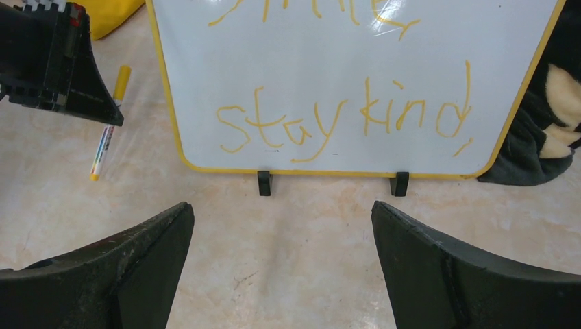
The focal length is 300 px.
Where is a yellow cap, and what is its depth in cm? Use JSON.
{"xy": [124, 75], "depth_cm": 35.4}
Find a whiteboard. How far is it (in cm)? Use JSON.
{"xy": [331, 87], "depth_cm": 28.4}
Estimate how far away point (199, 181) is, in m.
0.365
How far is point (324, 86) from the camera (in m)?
0.284
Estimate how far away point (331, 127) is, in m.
0.306
